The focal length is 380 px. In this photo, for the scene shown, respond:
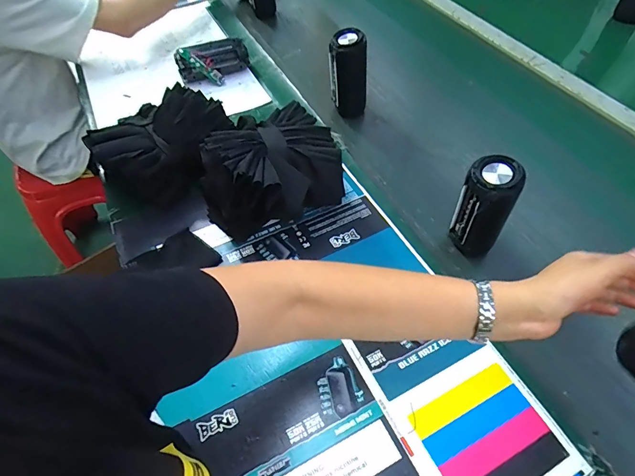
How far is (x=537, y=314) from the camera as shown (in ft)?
1.10

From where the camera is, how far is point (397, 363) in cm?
44.7

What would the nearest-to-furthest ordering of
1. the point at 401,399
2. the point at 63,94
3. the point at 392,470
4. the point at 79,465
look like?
the point at 79,465 → the point at 392,470 → the point at 401,399 → the point at 63,94

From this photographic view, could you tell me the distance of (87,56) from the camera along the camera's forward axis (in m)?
0.76

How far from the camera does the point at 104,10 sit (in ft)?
2.25

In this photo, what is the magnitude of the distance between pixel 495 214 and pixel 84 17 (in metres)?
0.75

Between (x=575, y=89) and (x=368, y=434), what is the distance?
744 millimetres

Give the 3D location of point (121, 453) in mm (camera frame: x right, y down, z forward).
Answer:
(-94, 104, 184)

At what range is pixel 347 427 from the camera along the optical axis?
0.41 m

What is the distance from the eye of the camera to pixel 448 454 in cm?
39.0

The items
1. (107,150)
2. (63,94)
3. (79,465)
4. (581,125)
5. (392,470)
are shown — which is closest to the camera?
(79,465)

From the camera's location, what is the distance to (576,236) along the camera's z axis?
57.6 centimetres

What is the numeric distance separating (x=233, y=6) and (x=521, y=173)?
2.795ft

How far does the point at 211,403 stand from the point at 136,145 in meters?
0.35

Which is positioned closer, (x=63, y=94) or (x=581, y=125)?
(x=581, y=125)

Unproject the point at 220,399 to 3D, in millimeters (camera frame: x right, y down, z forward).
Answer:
(-109, 182, 427)

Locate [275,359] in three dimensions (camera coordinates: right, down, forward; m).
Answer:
(-0.050, 0.146, 0.455)

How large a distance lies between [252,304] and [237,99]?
22.34 inches

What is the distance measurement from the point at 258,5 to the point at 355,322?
83.0cm

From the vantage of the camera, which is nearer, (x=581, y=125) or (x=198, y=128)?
(x=198, y=128)

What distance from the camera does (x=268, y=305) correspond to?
301mm

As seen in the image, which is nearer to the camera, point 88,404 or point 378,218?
point 88,404

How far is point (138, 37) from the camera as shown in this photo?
0.78m
